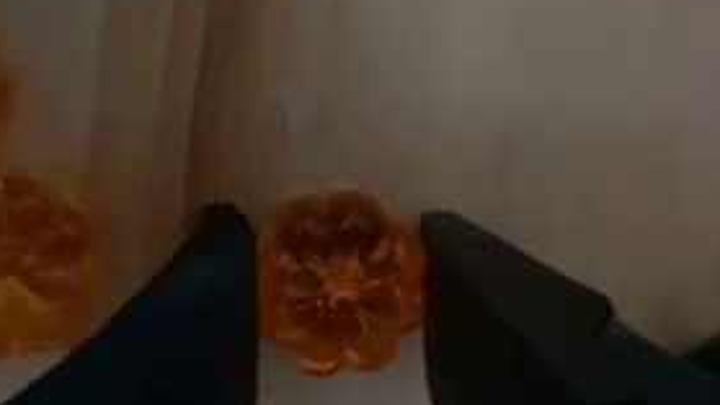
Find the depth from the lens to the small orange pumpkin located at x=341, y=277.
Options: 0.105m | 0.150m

0.105m

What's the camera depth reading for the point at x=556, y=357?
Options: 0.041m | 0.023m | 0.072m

0.072m

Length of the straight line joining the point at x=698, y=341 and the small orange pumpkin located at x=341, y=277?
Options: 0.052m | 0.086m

0.052m

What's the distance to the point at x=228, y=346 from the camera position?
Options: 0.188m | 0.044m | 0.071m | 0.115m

0.071m

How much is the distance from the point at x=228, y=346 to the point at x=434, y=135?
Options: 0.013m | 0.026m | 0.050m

0.050m

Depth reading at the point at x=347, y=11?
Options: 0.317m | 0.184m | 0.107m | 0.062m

0.107m

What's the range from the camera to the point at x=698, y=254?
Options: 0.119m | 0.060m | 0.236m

0.119m

